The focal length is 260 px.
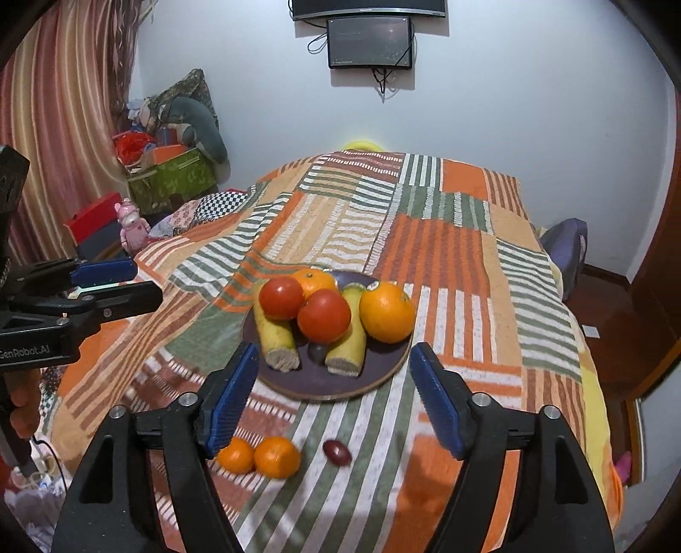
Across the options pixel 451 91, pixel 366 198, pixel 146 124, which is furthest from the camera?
pixel 146 124

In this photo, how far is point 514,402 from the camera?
20.2 cm

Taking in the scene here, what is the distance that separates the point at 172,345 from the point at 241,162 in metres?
1.501

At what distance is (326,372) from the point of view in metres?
0.257

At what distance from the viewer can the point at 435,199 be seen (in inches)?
19.86

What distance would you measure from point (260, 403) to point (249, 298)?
0.543 ft

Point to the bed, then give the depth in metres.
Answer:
(460,238), 0.425 metres

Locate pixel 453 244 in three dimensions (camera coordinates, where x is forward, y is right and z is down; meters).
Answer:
(0.417, 0.206, -0.064)

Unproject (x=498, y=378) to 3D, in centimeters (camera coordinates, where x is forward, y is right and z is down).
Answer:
(22.4, 17.4, 10.1)

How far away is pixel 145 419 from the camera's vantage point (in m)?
0.062

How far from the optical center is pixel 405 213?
1.563 feet

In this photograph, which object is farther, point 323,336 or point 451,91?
point 451,91

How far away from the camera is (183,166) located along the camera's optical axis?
1.249 metres

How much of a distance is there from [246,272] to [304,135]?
1.185 metres

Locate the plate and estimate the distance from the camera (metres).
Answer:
[374, 379], 0.233 metres

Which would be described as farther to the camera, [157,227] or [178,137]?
[178,137]

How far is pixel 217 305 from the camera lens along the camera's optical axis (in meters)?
0.345

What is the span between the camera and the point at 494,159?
1.040 meters

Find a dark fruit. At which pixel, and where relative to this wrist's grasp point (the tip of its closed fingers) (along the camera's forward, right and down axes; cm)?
(337, 451), offset (4.9, 0.3, 9.8)

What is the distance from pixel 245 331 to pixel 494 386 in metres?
0.280
